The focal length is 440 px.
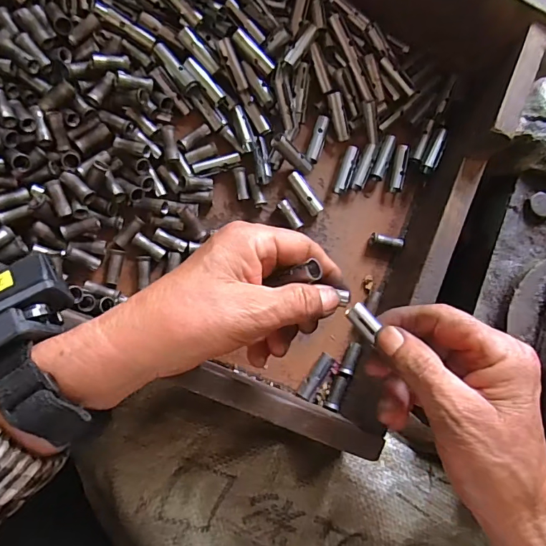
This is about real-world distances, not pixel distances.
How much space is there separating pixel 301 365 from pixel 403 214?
0.148m

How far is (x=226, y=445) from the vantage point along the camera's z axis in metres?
0.321

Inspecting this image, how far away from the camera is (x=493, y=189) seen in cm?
35.7

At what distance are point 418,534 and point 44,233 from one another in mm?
344

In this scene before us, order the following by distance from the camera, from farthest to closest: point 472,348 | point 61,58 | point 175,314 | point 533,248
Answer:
point 533,248 > point 61,58 > point 472,348 > point 175,314

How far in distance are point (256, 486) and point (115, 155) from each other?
0.266 metres

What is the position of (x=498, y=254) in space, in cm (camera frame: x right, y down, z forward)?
(17.2, -1.4, 33.4)

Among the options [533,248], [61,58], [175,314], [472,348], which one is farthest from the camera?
[533,248]

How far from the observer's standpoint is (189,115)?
339 mm

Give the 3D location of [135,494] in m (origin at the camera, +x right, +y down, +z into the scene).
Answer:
(-0.097, 0.156, 0.309)

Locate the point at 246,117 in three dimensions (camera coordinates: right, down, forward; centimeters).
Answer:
(-2.0, -12.0, 33.8)

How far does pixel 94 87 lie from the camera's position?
0.305 metres

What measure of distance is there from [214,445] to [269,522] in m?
0.071

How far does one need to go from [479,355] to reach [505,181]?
0.187 m

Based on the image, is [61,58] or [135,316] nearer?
[135,316]

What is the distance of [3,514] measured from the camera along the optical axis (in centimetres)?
23.0

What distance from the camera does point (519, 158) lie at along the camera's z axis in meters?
0.342

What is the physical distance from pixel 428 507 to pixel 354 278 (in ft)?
0.579

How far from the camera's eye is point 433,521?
32.2 centimetres

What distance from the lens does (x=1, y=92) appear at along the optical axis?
0.936ft

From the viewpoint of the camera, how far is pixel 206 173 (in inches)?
13.15

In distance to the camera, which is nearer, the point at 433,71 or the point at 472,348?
the point at 472,348

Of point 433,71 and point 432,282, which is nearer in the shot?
point 432,282
